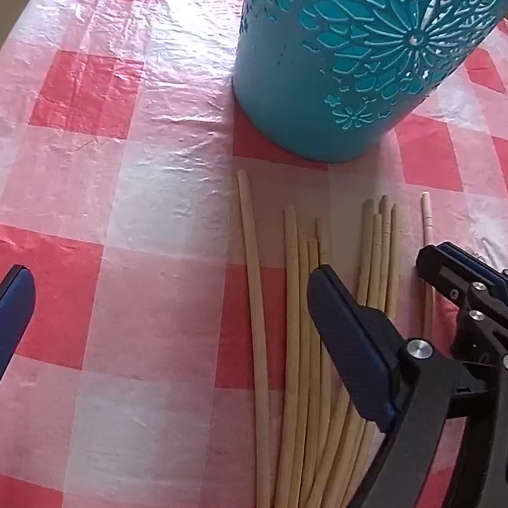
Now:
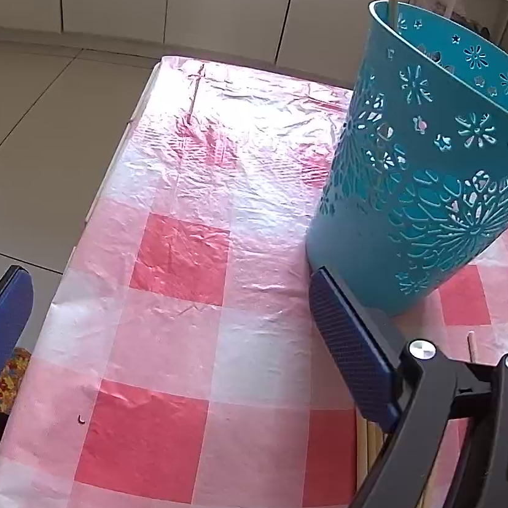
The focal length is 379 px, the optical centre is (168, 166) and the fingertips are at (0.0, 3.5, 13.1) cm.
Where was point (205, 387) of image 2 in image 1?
[101, 229]
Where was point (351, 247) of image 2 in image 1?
[271, 69]
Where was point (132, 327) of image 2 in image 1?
[27, 165]
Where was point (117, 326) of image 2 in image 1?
[11, 165]
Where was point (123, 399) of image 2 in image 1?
[11, 243]
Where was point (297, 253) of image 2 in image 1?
[221, 84]
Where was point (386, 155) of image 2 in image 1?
out of view
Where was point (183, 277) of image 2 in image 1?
[87, 110]
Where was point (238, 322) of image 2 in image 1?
[144, 156]
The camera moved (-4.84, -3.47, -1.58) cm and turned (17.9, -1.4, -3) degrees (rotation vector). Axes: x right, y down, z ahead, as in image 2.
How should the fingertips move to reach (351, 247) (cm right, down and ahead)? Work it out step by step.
Match in image 1: (271, 69)
Lens distortion: too large to triangulate
Depth ≈ 18.7 cm
Right of the camera ≈ 10.0 cm
Down from the camera ≈ 4.4 cm
Offset = (right, down, depth) - fingertips = (10.0, 4.4, 18.7) - (0.0, 3.5, 13.1) = (10.0, 0.9, 5.6) cm
Between the fingers? no
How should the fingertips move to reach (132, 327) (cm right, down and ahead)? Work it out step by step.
Match in image 1: (27, 165)
Lens distortion: significant, but it mostly cancels in the depth
With the camera's turn undone = (27, 165) rotated by (-17.9, 1.4, 3) degrees = (28, 279)
Shift in x = 28 - 132 = -104 px
Pixels from centre = 28 - 168 = -140 px
Depth = (focal length × move right - pixels from centre × move ahead) / shift = (379 × (-4.84) - (-140) × (-1.58)) / (-104) = (-1834.36 - 221.2) / (-104) = -2055.56 / (-104) = 19.8 cm
Right of the camera ≈ -2.0 cm
Down from the camera ≈ 8.9 cm
Offset = (right, down, depth) - fingertips = (-2.0, 8.9, 19.8) - (0.0, 3.5, 13.1) = (-2.0, 5.4, 6.7) cm
Between the fingers? no
